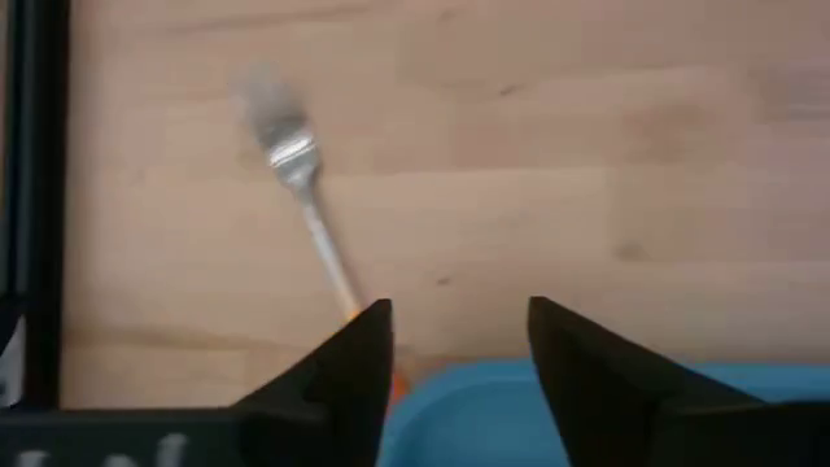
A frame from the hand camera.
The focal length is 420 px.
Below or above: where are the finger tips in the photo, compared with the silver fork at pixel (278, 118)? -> The finger tips appear below the silver fork at pixel (278, 118) in the photo.
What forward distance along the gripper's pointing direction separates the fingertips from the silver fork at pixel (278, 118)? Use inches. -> About 5.6 in along the axis.
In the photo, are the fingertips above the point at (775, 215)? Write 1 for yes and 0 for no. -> 0.
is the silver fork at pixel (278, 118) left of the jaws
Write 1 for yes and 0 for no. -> 1
